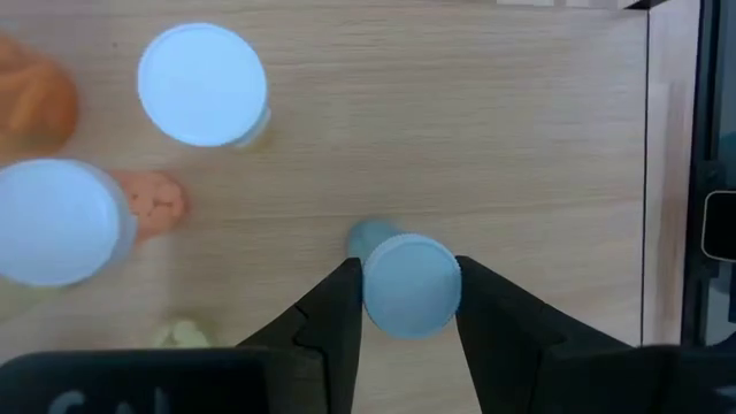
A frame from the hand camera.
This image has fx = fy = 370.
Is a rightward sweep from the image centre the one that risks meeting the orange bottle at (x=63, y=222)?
no

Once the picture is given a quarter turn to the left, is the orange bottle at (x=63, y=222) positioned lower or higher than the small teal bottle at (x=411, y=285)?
lower

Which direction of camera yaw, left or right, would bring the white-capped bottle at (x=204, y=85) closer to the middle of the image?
left

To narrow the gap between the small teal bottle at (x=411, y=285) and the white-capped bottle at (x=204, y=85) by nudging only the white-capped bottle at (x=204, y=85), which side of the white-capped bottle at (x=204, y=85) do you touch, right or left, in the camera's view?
left

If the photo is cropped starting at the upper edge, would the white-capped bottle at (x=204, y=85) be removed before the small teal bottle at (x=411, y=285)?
yes

